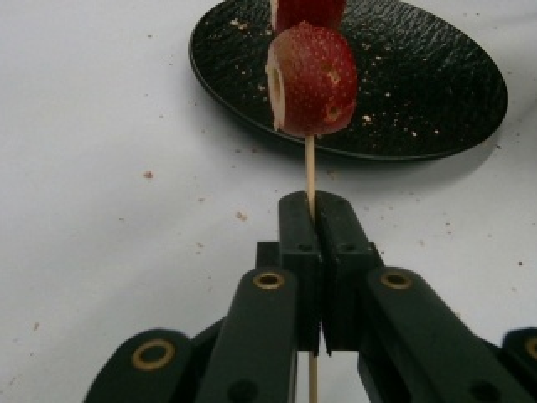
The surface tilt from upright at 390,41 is 80°.
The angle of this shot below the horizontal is 51°.
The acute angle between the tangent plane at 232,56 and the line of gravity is 76°.
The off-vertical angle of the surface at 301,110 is 1°.
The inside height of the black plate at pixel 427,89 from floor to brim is 0.6 inches.
